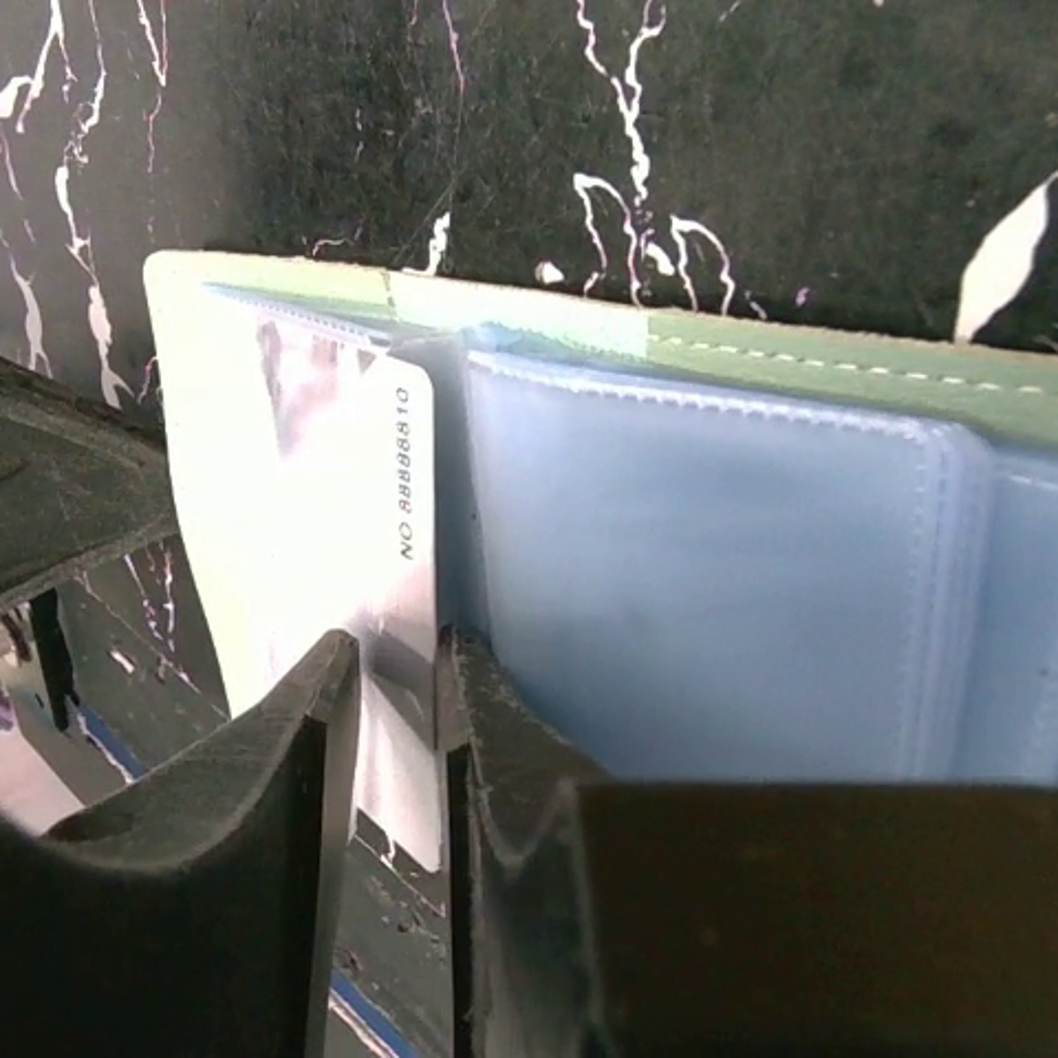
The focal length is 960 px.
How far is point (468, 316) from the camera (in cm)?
12.3
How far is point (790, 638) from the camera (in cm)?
9.7
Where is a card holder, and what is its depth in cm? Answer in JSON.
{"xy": [737, 534], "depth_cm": 9.7}
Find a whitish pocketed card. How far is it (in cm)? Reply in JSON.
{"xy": [296, 408], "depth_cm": 14.2}
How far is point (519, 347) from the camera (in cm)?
11.4
